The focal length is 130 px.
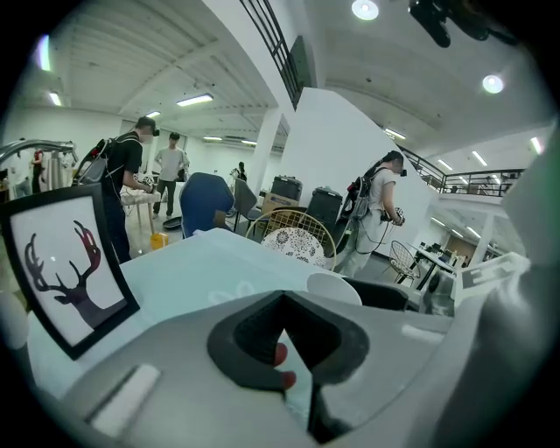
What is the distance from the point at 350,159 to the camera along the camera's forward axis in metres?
2.501

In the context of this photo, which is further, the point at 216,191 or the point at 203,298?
the point at 216,191

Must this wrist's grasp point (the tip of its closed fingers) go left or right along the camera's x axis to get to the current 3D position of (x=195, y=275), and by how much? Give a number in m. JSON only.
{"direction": "left", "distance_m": 0.195}

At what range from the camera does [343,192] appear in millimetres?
2669

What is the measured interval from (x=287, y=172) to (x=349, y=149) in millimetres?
1488

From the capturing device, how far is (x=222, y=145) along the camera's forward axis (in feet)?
15.031

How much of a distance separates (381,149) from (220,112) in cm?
408.3

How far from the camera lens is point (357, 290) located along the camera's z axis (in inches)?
6.45

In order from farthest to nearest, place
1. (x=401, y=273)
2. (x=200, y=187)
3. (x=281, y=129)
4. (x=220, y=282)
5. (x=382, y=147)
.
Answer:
1. (x=281, y=129)
2. (x=382, y=147)
3. (x=401, y=273)
4. (x=200, y=187)
5. (x=220, y=282)

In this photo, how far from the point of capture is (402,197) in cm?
236.2

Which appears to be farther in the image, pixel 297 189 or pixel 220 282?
pixel 297 189

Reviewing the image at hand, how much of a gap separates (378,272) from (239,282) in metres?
2.612

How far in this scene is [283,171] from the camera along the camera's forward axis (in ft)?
9.563

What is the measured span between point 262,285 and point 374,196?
1195 mm

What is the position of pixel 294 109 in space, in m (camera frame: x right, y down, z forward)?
(0.333, -2.945, 2.719)

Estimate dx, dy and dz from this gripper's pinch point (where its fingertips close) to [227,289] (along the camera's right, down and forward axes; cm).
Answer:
(-11.8, 7.9, 13.7)

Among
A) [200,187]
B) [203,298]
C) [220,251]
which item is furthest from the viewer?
[200,187]

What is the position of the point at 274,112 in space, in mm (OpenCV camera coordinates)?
(-131, -2116, 2025)

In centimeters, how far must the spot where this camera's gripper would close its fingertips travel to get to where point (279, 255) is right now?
32.8

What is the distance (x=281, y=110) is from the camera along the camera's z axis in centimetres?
205.8

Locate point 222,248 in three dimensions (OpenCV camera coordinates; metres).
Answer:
(-0.176, 0.071, 0.373)

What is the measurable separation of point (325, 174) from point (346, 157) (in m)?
0.617

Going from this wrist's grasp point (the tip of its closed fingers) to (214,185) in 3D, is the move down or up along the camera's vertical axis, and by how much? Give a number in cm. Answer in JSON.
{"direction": "up", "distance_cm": 37.5}

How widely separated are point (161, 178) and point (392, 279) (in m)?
4.597

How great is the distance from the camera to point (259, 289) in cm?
27.3

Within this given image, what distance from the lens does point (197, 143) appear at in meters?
4.594

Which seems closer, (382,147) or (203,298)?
(203,298)
